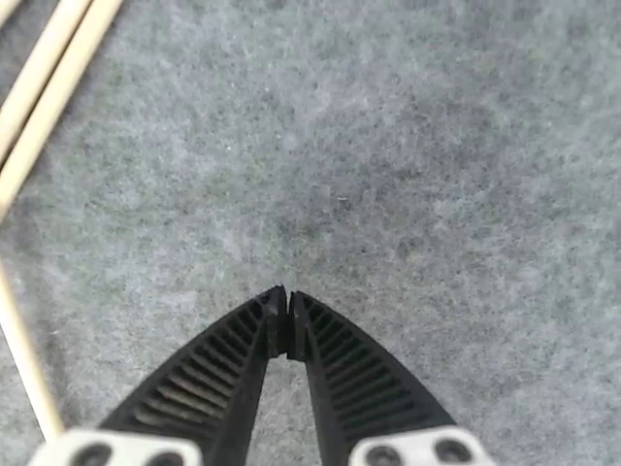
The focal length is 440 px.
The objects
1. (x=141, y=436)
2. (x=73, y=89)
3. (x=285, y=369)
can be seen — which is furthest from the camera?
(x=285, y=369)

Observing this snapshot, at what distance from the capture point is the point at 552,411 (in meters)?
0.153

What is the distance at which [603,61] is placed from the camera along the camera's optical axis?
0.436ft

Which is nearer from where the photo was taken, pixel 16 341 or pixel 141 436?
pixel 141 436

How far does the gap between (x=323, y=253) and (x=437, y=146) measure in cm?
4.8

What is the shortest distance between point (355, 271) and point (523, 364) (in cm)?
6.7

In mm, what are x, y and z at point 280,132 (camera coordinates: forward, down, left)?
(131, -30, 12)

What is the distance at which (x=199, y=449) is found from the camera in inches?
2.88

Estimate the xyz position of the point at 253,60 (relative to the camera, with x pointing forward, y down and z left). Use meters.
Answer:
(0.128, -0.050, 0.019)

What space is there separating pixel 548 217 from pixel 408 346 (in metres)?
0.061

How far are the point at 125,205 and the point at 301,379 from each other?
0.078 m

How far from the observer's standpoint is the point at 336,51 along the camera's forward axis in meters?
0.128

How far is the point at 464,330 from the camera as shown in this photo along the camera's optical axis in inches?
5.73

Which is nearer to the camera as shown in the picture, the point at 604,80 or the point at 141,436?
the point at 141,436

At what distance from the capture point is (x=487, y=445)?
0.155m

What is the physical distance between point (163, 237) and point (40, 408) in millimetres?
64

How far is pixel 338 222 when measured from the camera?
0.447 ft

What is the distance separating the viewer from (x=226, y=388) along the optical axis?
89 mm

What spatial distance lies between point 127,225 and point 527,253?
0.126 metres

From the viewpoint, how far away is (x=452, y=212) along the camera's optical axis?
13.8 centimetres

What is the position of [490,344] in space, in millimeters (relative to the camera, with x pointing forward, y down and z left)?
(147, 37, -57)

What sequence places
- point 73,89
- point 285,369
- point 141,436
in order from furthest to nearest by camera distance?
point 285,369, point 73,89, point 141,436

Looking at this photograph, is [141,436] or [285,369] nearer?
[141,436]
